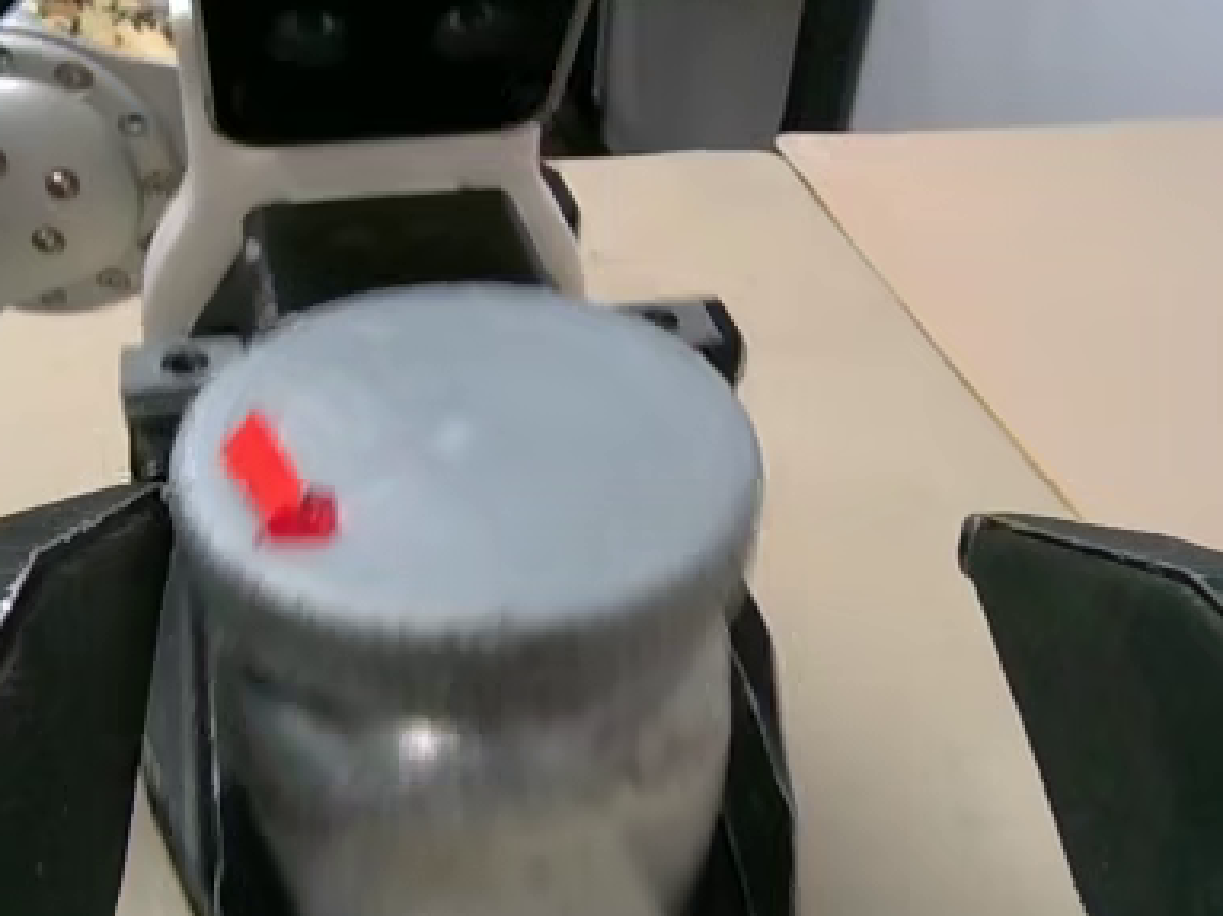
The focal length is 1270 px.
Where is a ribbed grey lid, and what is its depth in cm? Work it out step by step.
Pixel: (541, 473)
Opposite edges: (174, 497), (758, 497)
Span in pixels = 758 - 174 = 584 px
Real span ≈ 4.3 cm
Depth = focal length × real span / span in pixels = 1270 × 4.3 / 584 = 9.4 cm
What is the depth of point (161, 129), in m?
0.229
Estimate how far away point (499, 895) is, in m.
0.093
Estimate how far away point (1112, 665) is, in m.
0.083
